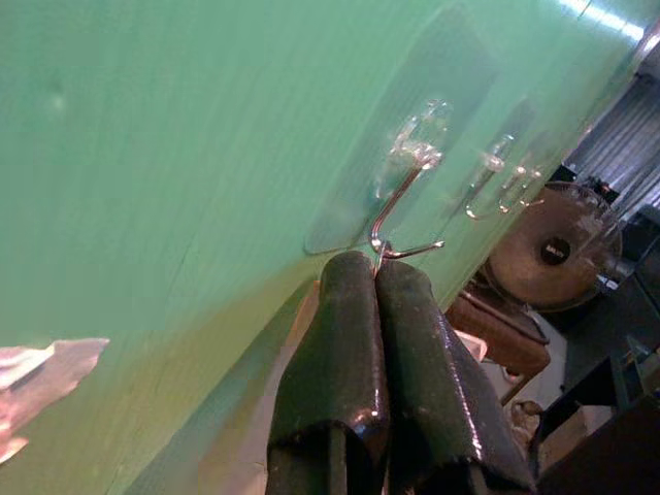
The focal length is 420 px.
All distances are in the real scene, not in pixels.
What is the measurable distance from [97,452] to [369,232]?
7.7cm

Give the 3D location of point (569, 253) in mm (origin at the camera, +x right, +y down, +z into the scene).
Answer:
(670, 17, 1191)

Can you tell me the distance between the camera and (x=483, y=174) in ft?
0.559

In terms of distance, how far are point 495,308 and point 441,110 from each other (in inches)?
51.80

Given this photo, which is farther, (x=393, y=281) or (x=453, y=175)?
(x=453, y=175)

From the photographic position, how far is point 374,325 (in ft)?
0.245

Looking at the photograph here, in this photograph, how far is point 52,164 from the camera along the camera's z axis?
43mm

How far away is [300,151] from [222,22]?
0.026 meters

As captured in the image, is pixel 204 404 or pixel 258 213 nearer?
pixel 258 213

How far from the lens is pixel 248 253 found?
76mm

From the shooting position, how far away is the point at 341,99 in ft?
0.227

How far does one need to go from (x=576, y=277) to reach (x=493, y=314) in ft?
0.832

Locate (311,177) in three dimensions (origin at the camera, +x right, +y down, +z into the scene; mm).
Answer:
(-4, -13, 77)

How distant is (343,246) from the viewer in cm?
10.5

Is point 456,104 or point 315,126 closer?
point 315,126

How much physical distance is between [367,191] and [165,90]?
5.6 cm

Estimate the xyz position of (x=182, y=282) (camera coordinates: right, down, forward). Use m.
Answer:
(-0.024, 0.006, 0.068)

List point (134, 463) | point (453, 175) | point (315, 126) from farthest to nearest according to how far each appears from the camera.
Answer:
point (453, 175) → point (134, 463) → point (315, 126)

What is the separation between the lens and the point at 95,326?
60 mm

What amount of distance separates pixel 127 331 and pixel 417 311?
4.9cm

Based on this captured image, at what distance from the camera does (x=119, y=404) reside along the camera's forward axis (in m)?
0.075

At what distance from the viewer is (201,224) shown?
6.3 cm

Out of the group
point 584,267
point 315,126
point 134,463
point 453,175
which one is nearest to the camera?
point 315,126
